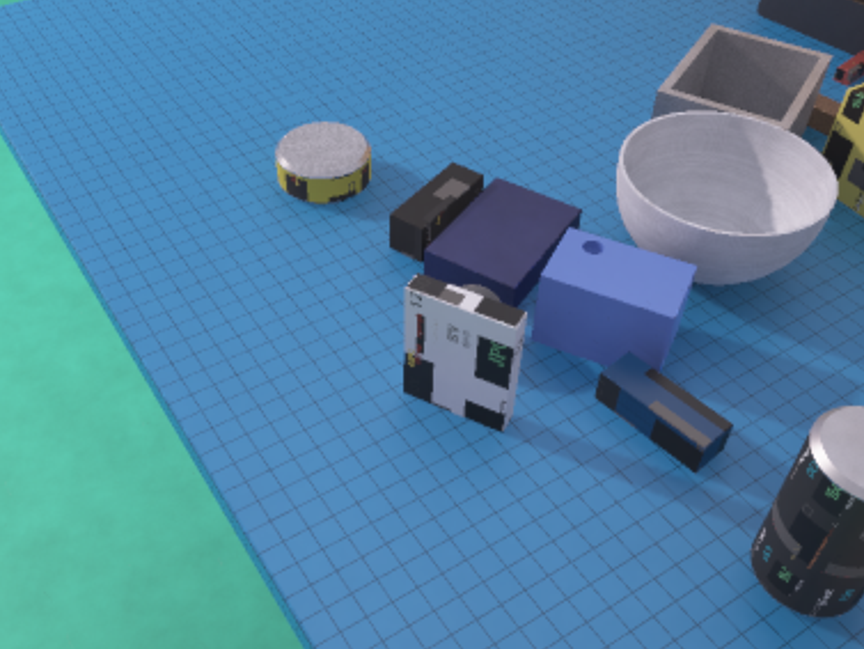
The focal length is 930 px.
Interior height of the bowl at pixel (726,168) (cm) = 8.1cm
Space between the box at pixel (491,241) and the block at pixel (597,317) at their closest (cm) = 1.8cm
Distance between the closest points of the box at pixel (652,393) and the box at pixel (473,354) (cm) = 6.2cm
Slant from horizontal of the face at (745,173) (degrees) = 65°
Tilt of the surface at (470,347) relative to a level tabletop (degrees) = 90°
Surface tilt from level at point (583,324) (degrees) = 90°
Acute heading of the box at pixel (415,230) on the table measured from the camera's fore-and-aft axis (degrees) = 33°
